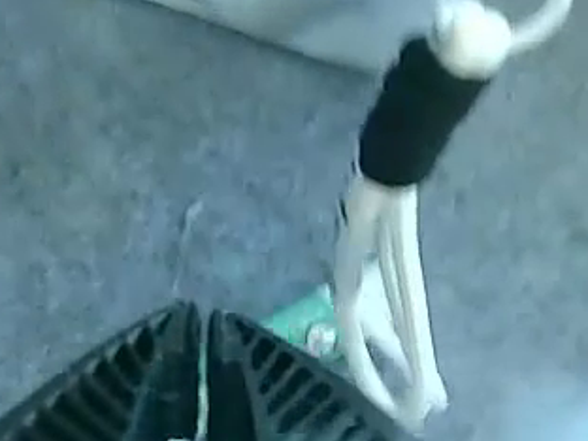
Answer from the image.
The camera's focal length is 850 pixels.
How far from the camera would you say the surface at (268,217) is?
279mm
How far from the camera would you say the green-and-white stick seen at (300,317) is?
258mm
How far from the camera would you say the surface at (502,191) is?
300mm
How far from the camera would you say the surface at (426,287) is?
274mm
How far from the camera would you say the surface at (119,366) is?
115mm
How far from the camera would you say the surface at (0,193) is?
269mm
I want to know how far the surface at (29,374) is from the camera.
239mm
